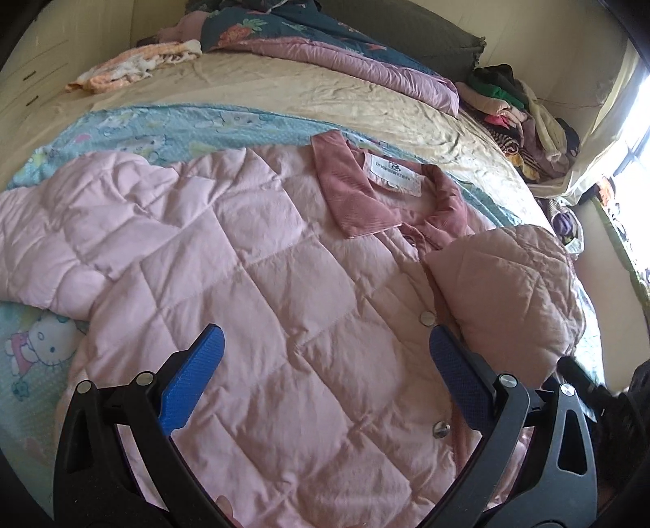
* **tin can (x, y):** tin can not found
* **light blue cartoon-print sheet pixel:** [134, 134]
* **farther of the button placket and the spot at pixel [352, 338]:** button placket
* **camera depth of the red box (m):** not visible
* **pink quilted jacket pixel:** [243, 293]
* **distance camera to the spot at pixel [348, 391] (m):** 0.150
